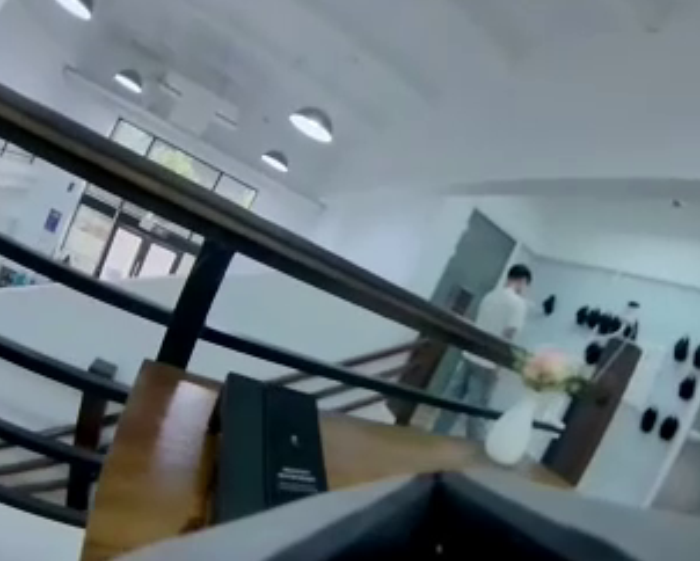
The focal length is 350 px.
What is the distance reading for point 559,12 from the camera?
8.256 ft

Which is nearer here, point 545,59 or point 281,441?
point 281,441

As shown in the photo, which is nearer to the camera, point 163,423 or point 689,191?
point 163,423

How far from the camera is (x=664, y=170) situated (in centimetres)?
154.2

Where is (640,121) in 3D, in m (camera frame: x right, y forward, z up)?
(1.911, 1.775, 1.140)

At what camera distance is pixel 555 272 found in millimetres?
4487

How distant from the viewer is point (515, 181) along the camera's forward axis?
276.3cm

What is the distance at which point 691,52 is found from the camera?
149.1 centimetres

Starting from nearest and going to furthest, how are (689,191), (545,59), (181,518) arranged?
(181,518), (689,191), (545,59)

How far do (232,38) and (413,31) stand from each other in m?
2.876

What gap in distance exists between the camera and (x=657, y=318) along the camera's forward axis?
3068 mm

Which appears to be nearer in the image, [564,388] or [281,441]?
[281,441]

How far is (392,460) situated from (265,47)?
5906mm

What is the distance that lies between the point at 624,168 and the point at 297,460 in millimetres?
2511

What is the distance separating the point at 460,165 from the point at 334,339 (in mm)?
2254

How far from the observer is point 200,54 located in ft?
17.371

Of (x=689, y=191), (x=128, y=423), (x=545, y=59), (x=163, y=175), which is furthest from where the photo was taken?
(x=545, y=59)

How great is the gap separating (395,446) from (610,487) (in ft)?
12.043

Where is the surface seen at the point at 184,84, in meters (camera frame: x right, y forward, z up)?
(-3.087, 5.882, 3.532)

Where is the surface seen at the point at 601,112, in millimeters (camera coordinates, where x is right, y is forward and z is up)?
(1849, 2114, 1338)

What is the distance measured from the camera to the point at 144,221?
671.1 centimetres

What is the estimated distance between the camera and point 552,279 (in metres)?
4.484

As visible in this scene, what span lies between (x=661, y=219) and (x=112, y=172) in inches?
182.52
